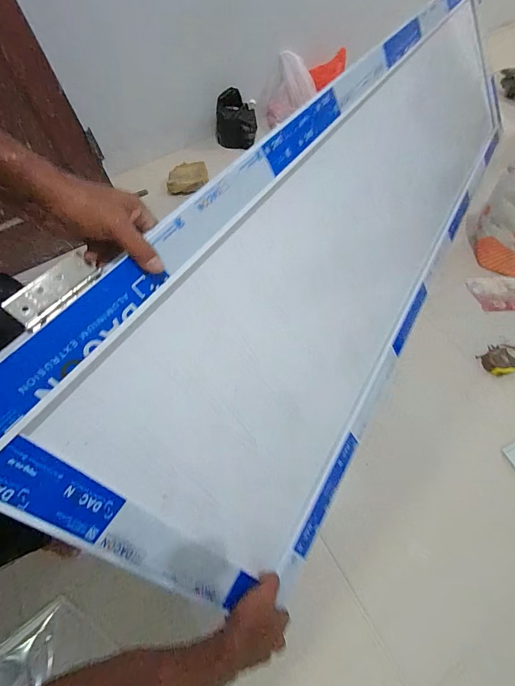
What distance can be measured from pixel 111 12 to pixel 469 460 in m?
1.612

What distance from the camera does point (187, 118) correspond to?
1.278 meters

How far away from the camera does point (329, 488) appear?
0.659 metres

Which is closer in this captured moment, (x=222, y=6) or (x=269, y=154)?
(x=269, y=154)

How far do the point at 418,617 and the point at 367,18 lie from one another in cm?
177.9

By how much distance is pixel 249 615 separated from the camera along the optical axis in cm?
49.9

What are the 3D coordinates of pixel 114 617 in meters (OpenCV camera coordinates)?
(-0.290, 0.550, 0.694)

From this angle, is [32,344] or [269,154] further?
[269,154]

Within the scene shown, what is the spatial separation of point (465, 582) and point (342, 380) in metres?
0.486

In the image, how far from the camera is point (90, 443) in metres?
0.370

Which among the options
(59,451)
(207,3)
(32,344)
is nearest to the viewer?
(32,344)

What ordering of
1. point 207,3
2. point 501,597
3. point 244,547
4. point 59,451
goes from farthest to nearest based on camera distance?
1. point 207,3
2. point 501,597
3. point 244,547
4. point 59,451

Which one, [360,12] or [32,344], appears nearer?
[32,344]

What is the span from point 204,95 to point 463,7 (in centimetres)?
93.3

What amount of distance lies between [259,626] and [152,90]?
5.179 ft

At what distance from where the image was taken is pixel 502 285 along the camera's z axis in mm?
975

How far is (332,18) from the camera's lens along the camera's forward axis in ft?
3.511

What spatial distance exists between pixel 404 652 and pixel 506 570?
0.271m

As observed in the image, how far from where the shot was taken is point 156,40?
977mm

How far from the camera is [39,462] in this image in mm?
326

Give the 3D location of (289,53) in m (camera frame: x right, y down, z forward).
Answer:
(0.132, -1.216, 1.227)

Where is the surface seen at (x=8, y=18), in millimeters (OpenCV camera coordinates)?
(-600, -787, 702)

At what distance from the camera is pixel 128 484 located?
395 millimetres
